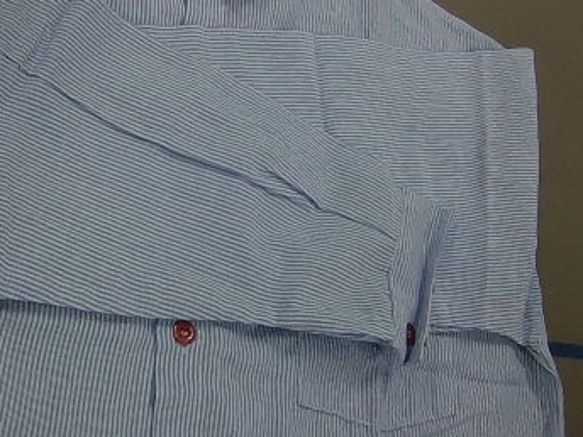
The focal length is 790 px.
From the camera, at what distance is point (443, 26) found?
58.8cm

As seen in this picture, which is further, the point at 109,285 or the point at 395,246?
the point at 395,246

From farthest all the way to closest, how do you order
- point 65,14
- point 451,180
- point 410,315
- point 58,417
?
1. point 451,180
2. point 410,315
3. point 65,14
4. point 58,417

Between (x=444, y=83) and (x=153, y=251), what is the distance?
0.865ft

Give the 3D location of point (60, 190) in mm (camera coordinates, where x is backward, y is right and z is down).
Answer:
(-393, -118, -14)

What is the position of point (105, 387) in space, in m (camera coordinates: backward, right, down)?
(-0.382, -0.091, 0.083)

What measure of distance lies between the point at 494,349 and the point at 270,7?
0.26 metres

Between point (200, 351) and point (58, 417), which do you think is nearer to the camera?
point (58, 417)

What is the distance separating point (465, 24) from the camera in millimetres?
601

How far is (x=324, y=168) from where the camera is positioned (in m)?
0.49

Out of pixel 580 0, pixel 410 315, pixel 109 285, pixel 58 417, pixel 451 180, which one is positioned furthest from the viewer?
pixel 580 0

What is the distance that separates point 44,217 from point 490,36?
38.2cm

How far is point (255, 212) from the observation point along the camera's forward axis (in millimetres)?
451

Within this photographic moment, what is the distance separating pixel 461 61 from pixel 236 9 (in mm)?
184

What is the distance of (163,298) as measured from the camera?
406 mm

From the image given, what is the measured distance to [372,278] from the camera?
473 mm

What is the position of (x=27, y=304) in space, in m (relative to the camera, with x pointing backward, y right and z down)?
(-0.372, -0.128, 0.042)

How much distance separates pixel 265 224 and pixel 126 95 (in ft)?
0.35

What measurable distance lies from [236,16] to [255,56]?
0.03 meters

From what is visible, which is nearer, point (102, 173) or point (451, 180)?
point (102, 173)

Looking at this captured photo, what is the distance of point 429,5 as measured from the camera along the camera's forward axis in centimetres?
58.7

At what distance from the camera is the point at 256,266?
44.0cm

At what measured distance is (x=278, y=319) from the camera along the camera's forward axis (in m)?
0.43
